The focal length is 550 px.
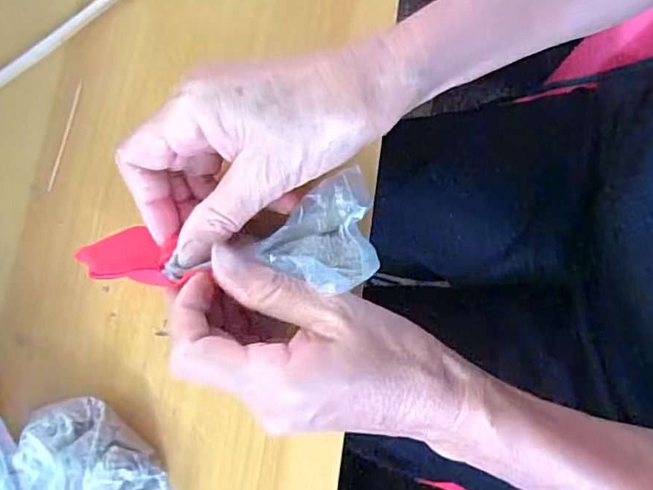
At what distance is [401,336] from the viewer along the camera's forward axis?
0.23 metres

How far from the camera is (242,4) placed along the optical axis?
30.9 cm

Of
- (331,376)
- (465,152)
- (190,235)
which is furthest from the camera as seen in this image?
(465,152)

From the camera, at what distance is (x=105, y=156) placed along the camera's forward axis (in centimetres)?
29.4

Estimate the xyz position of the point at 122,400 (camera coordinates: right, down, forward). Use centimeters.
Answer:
(-10.2, 7.7, 27.3)

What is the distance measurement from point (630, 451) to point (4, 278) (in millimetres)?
320

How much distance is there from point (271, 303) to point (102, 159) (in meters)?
0.14

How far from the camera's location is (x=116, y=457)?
0.818ft

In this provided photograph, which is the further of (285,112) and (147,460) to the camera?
(147,460)

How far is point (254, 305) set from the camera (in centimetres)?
23.3

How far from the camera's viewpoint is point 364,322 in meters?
0.23

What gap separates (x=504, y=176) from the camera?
15.50 inches

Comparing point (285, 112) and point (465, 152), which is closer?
point (285, 112)

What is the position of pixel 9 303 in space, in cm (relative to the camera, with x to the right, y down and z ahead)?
(-16.4, 3.0, 28.0)

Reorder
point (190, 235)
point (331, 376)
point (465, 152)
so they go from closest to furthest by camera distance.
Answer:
point (331, 376) → point (190, 235) → point (465, 152)

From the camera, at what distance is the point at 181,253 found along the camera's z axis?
9.73 inches

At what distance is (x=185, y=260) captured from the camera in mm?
248

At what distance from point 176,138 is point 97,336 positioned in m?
0.12

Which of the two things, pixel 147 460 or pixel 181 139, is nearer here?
pixel 181 139

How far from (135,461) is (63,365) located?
0.06m

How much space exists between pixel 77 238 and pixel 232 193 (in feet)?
0.35

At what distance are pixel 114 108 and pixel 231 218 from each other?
113mm

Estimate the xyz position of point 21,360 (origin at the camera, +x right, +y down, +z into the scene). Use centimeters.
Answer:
(-15.5, 5.8, 27.6)
